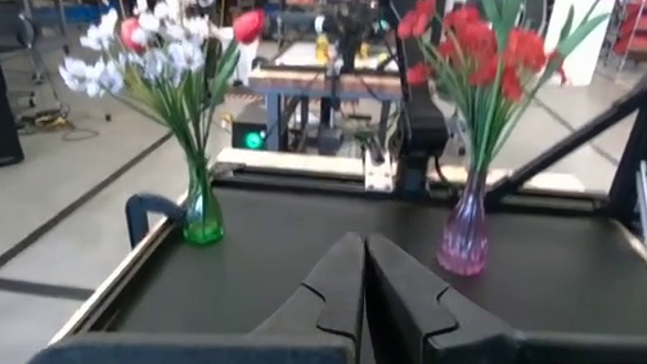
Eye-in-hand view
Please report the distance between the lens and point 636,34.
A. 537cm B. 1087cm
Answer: A
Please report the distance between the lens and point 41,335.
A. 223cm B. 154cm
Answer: B
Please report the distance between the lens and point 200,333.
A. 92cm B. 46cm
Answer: B
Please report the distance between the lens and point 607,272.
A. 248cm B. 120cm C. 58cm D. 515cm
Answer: C
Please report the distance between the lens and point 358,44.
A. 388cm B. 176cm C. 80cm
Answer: B
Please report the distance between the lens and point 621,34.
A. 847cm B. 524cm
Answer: B
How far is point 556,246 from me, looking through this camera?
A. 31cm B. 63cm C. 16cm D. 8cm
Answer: B
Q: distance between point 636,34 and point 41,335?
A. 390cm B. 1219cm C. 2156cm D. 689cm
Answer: D
